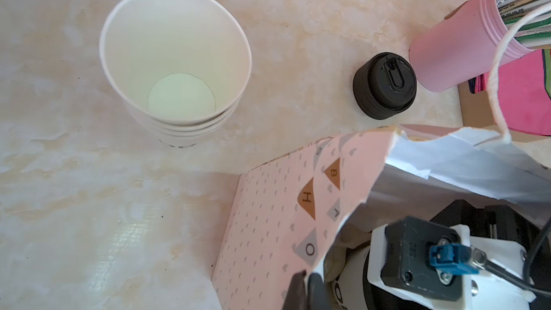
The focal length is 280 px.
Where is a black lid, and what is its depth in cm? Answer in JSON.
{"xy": [384, 81], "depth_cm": 39.2}
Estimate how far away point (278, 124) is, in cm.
36.4
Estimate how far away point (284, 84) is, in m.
0.38
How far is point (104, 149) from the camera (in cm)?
27.8
